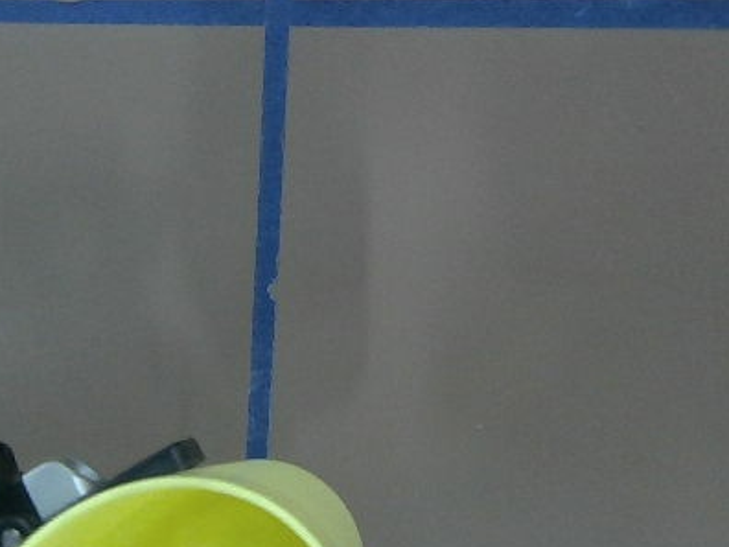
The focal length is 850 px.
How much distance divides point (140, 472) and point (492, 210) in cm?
14.5

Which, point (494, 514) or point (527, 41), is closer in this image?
point (527, 41)

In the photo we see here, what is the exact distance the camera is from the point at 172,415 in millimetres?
352

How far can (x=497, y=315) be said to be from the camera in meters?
0.30

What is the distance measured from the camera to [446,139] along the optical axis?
0.968ft

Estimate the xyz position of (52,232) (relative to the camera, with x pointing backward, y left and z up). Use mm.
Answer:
(-359, 133, 17)

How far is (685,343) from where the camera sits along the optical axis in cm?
27.9

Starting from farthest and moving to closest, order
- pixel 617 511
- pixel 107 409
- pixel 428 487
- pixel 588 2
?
1. pixel 107 409
2. pixel 428 487
3. pixel 617 511
4. pixel 588 2

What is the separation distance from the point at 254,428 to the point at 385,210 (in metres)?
0.10

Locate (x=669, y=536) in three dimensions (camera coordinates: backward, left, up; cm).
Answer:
(-29.0, -10.1, -8.7)

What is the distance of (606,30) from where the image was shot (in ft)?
0.89

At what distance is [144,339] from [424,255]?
0.13 m

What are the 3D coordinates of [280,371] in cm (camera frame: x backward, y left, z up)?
(-33.2, 3.2, -3.8)

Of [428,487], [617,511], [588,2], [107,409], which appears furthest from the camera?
[107,409]

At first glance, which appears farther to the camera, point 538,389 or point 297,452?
point 297,452

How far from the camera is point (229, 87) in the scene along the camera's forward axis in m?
0.32

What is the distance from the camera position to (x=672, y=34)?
0.27 meters

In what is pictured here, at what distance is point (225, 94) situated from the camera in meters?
0.32

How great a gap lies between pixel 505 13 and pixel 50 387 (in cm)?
24.6

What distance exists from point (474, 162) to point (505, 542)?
0.445 ft

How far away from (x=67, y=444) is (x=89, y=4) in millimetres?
187

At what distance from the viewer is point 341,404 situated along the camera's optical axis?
325 millimetres

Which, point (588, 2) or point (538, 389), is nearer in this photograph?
point (588, 2)
